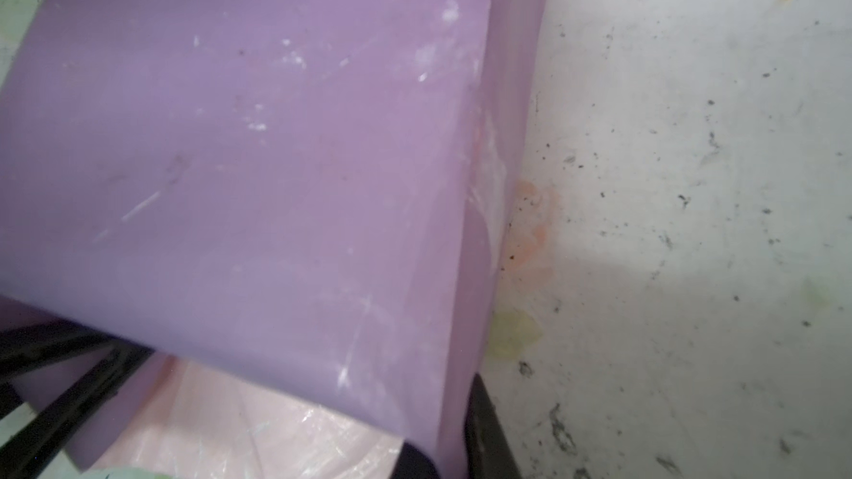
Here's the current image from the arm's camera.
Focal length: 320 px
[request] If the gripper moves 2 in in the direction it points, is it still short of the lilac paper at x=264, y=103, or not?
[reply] no
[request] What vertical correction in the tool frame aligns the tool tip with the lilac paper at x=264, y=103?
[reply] up by 0.073 m
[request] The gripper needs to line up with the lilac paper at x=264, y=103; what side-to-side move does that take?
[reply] left by 0.047 m
